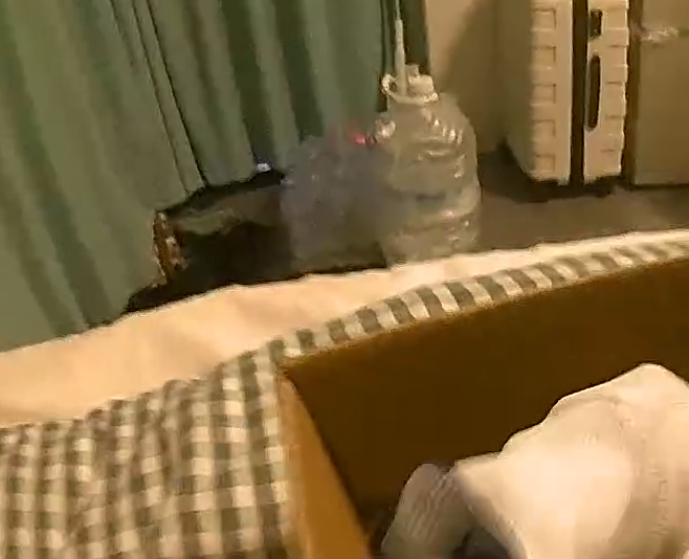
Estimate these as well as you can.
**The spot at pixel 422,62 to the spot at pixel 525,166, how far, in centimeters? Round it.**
50 cm.

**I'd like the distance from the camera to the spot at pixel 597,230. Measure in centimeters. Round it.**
167 cm.

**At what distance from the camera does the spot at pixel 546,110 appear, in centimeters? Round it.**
165 cm.

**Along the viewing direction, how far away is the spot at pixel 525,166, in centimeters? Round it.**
186 cm.

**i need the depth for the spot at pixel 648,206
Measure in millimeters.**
1724 mm.

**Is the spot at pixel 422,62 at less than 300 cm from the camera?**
Yes.

